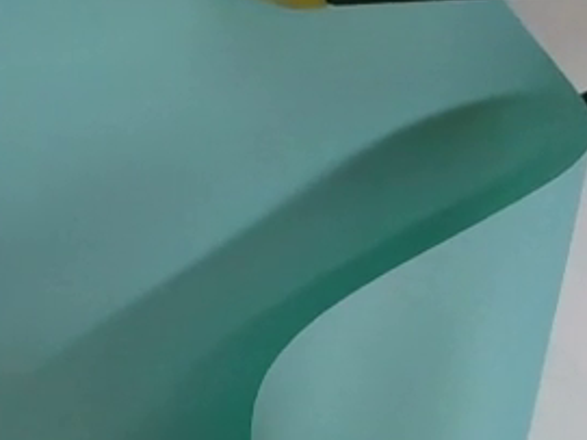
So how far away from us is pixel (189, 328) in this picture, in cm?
11.1 centimeters
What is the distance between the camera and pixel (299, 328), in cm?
11.5 centimeters
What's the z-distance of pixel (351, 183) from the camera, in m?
0.121 meters
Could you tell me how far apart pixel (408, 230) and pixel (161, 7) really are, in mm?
46 millimeters
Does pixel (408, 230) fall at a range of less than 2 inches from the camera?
No
